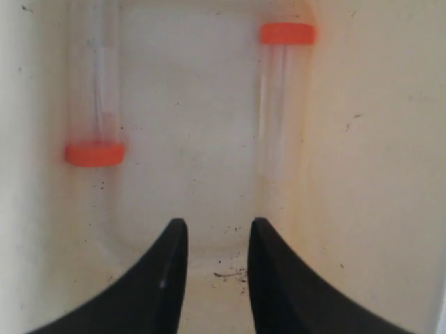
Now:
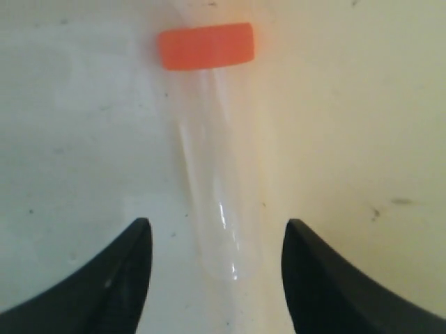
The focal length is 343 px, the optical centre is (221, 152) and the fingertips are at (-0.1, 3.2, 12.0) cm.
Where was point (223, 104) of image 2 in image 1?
[290, 66]
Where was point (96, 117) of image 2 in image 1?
[220, 64]
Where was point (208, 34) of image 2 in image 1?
[287, 26]
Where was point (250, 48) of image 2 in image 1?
[311, 38]
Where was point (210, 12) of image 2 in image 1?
[294, 19]
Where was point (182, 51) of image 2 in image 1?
[271, 32]
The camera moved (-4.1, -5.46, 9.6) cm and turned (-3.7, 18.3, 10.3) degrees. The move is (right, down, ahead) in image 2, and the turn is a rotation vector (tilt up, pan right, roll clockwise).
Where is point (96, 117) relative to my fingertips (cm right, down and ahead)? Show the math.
In image 1: (220, 64)
Lens distortion: small
Corrected for the turn = (220, 64) rotated by (3.7, -18.3, -10.3) degrees = (86, 46)
Parallax in y = 46 - 117 = -71 px
Pixels from centre = 46 - 152 = -106 px
Depth = (focal length × move down - pixels from centre × move ahead) / parallax = (343 × (-5.46) - (-106) × 9.6) / (-71) = (-1872.78 - (-1017.6)) / (-71) = -855.18 / (-71) = 12.0 cm
Right of the camera = (x - centre x) × depth / focal length = (96 - 221) × 12.0 / 343 = -4.4 cm
Down from the camera = (y - centre y) × depth / focal length = (117 - 152) × 12.0 / 343 = -1.2 cm
From the fingertips = (right, down, depth) - fingertips = (-4.4, -1.2, 12.0) - (-0.1, 3.2, 12.0) = (-4.3, -4.4, 0.0) cm
Would closing now pinch that exact spot? no
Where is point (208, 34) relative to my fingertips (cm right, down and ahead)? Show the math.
In image 1: (287, 26)
Lens distortion: small
Corrected for the turn = (287, 26) rotated by (3.7, -18.3, -10.3) degrees = (151, 0)
Parallax in x = 151 - 208 = -57 px
Pixels from centre = 151 - 221 = -70 px
Depth = (focal length × move right - pixels from centre × move ahead) / parallax = (343 × (-4.1) - (-70) × 9.6) / (-57) = (-1406.3 - (-672)) / (-57) = -734.3 / (-57) = 12.9 cm
Right of the camera = (x - centre x) × depth / focal length = (208 - 221) × 12.9 / 343 = -0.5 cm
Down from the camera = (y - centre y) × depth / focal length = (34 - 152) × 12.9 / 343 = -4.4 cm
From the fingertips = (right, down, depth) - fingertips = (-0.5, -4.4, 12.9) - (-0.1, 3.2, 12.0) = (-0.4, -7.6, 0.9) cm
Would closing now pinch that exact spot? no
